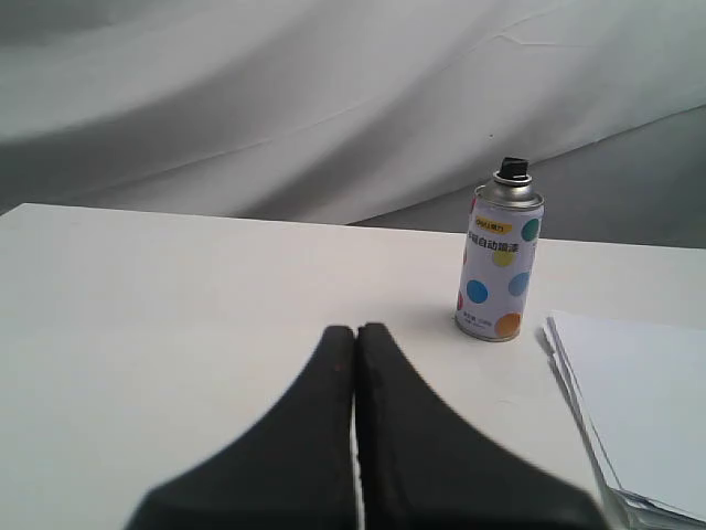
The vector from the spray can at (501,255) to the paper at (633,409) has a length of 150mm.
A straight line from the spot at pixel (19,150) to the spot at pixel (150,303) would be 564mm long.
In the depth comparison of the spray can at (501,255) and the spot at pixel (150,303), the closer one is the spray can at (501,255).
